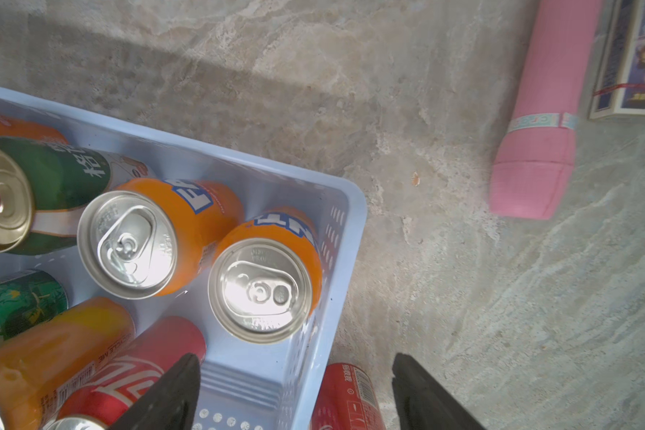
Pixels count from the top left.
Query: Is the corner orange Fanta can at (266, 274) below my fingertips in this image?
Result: no
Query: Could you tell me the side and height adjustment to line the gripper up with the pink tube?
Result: 17 centimeters right, then 5 centimeters up
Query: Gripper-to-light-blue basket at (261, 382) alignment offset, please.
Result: 4 centimeters left, then 17 centimeters down
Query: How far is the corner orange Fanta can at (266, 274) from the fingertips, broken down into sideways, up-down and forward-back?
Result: 2 centimeters left, then 1 centimeter up, then 4 centimeters forward
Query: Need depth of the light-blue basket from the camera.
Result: 26 centimeters
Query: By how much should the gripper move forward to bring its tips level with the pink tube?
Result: 11 centimeters
